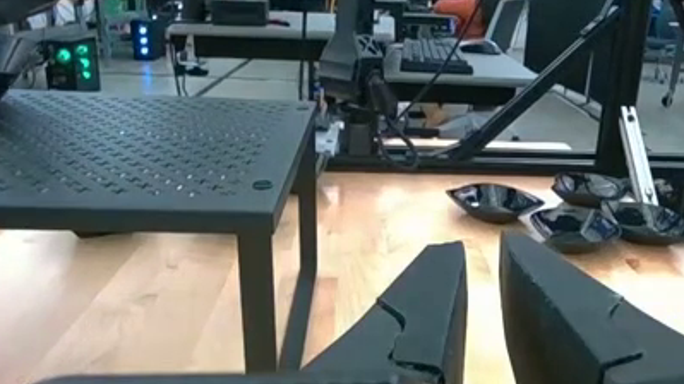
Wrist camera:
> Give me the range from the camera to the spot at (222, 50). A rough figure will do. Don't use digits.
Forty-six inches
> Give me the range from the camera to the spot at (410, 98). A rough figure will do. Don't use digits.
Forty-three inches
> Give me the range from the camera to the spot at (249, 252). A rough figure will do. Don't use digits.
Ten inches
